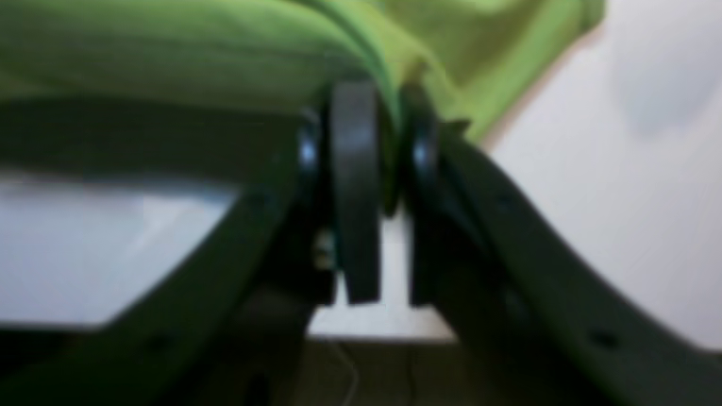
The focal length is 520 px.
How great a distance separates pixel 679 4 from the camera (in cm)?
19.7

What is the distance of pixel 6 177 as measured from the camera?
0.490 feet

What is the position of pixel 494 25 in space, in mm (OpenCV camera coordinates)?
(43, -58, 162)

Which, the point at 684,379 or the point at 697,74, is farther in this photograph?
the point at 697,74

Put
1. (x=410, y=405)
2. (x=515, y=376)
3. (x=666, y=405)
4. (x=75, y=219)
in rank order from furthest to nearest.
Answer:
(x=410, y=405) → (x=75, y=219) → (x=515, y=376) → (x=666, y=405)

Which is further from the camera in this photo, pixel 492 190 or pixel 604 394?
pixel 492 190

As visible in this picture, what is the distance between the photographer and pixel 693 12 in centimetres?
20.0

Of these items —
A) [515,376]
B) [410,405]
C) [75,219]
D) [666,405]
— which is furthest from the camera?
[410,405]

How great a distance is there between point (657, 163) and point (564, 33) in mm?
76

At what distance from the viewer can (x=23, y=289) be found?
0.518 ft

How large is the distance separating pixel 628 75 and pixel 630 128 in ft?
0.072

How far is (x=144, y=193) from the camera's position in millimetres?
156

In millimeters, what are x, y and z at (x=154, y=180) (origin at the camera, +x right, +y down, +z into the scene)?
(-60, -7, 155)

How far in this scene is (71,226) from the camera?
0.158 m

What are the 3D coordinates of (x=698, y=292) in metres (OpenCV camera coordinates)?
(0.155, 0.041, 0.233)

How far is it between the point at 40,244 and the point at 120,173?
0.032 meters

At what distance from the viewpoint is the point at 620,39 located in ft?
0.634

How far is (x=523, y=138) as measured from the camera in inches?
7.50

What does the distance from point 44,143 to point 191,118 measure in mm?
39

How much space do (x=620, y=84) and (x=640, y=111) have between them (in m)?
0.016

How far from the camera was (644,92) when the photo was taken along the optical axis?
0.661ft

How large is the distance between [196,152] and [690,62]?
198 mm

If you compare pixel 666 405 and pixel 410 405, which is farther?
pixel 410 405
